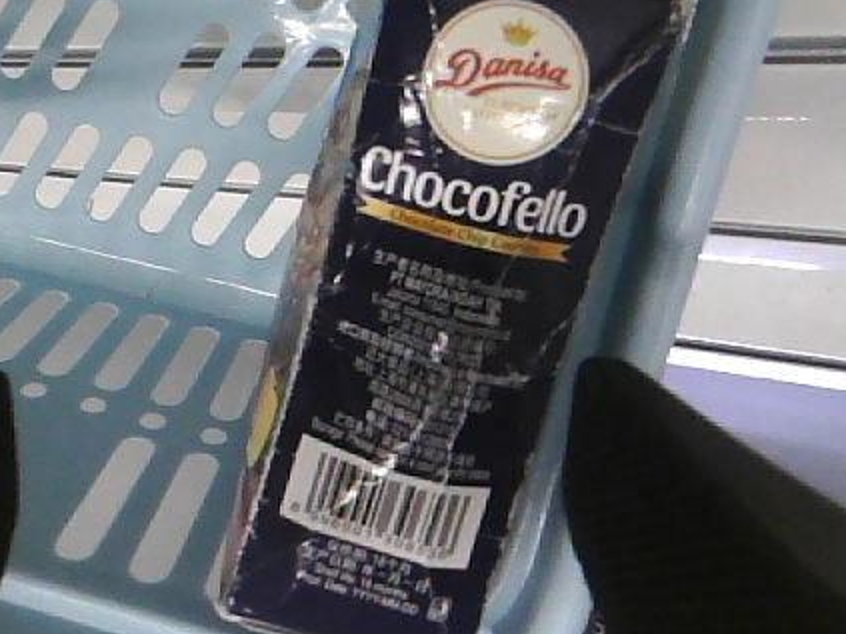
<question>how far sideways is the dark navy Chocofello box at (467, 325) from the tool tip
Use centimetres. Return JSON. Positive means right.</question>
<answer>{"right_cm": 2.5}</answer>
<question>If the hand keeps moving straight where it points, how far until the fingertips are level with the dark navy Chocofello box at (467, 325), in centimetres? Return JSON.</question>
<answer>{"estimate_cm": 1.9}</answer>
